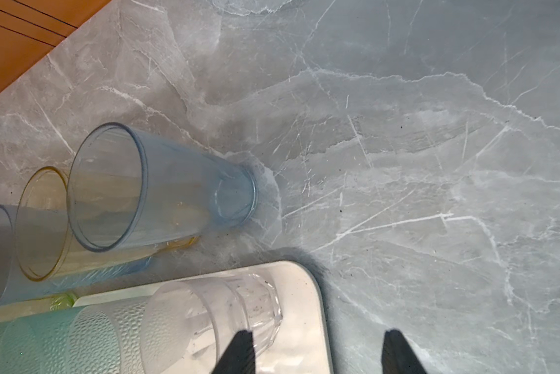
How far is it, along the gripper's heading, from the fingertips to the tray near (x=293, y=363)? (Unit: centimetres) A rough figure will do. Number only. 13
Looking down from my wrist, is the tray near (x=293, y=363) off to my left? yes
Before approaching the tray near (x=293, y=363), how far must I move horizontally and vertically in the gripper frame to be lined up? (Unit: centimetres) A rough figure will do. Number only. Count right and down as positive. -2, 20
